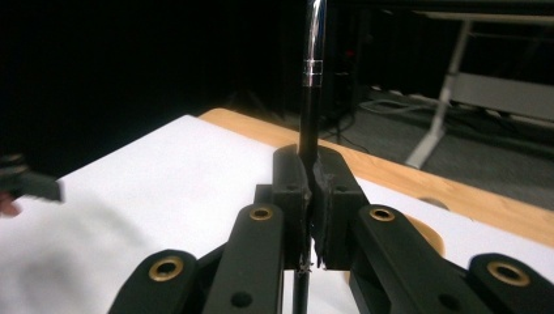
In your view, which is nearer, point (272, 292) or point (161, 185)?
point (272, 292)

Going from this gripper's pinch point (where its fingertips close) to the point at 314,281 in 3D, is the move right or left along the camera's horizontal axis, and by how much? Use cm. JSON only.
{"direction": "right", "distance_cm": 3.4}

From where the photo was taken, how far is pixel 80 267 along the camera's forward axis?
1.160 feet

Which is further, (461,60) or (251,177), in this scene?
(461,60)

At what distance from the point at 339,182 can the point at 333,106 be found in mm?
1771

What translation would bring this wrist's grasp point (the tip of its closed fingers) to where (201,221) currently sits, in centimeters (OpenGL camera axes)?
(-11.5, -8.6, -29.3)

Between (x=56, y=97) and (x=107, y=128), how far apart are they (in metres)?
0.204

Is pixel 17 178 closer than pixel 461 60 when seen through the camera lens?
Yes

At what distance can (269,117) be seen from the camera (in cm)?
172.0

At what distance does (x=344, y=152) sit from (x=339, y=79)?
1312mm

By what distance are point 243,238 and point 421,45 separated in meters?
2.219

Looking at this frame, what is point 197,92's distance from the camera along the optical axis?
1454 millimetres

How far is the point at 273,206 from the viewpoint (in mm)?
73

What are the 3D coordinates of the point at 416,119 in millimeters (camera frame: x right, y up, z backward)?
(944, 249, -1912)

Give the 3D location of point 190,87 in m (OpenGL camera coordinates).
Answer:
(-0.427, 0.344, -1.403)

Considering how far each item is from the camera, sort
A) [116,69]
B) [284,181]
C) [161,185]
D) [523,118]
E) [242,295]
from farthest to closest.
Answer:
[523,118]
[116,69]
[161,185]
[284,181]
[242,295]

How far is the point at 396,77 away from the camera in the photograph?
2115 mm

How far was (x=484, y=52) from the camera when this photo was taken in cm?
152.6

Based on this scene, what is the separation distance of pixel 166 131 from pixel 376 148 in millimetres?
1339

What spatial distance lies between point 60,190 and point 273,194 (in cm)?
29.4

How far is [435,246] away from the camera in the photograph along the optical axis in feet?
0.887

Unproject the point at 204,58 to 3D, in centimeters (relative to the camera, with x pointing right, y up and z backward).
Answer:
(-36.1, 49.4, -142.3)

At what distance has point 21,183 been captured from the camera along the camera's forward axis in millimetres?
276

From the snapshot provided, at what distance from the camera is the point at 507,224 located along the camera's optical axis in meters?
0.399

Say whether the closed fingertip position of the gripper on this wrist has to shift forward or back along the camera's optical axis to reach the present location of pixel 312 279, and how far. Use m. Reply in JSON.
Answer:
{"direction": "forward", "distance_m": 0.213}

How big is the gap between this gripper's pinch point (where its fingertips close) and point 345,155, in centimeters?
45.9

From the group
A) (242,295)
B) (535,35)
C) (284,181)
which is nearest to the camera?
(242,295)
